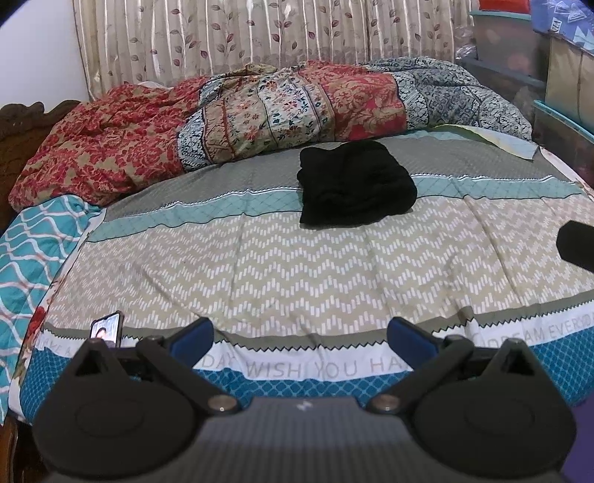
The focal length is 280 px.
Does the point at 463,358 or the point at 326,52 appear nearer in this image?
the point at 463,358

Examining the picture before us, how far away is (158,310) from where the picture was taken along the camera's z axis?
36.3 cm

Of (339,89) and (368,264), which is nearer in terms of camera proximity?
(368,264)

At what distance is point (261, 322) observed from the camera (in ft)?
1.110

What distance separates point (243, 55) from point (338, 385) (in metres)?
1.327

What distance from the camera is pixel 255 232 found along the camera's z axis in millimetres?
478

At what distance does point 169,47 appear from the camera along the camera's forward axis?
3.012 feet

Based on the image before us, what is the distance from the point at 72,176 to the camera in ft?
1.999

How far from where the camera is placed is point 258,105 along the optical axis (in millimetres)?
676

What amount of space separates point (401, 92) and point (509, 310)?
0.663 m

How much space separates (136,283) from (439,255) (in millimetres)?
491

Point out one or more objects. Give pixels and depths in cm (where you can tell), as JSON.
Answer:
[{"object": "phone", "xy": [107, 329], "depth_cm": 33.7}, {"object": "teal pillow", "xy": [33, 245]}, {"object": "black pants", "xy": [355, 184], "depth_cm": 45.1}]

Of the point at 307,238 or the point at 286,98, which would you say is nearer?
the point at 307,238

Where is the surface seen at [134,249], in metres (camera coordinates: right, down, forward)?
(-0.348, -0.014, 0.494)

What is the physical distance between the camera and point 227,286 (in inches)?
15.10

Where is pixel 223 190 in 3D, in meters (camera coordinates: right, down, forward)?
(-0.183, -0.148, 0.600)

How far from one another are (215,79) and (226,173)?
0.475 metres

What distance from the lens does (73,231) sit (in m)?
0.558
